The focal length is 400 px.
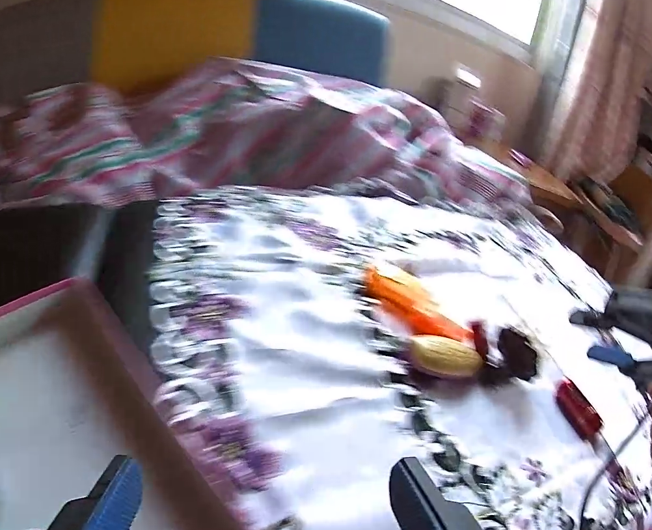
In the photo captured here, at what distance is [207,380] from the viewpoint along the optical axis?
0.900ft

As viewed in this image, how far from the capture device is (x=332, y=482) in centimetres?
23.3

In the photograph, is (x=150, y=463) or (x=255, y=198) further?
(x=255, y=198)

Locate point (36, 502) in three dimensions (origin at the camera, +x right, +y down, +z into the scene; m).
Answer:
(-0.170, 0.134, 0.159)

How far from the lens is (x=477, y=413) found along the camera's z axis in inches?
12.67

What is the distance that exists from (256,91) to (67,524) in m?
0.805

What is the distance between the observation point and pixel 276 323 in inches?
13.64

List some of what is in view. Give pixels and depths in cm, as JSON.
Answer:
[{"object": "striped cloth", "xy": [138, 157], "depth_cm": 61.8}]

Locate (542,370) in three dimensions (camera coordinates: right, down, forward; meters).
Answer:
(0.254, 0.106, 0.402)

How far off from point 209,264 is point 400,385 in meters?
0.218

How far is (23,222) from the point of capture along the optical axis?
1.328 feet

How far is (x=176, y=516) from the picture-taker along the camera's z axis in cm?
18.3

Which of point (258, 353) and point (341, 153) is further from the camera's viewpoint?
point (341, 153)

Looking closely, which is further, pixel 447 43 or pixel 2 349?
pixel 447 43

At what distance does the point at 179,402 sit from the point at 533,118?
6.318 ft

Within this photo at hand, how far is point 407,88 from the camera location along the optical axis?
1394 mm

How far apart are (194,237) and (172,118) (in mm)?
392

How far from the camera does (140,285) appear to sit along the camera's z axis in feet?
1.130
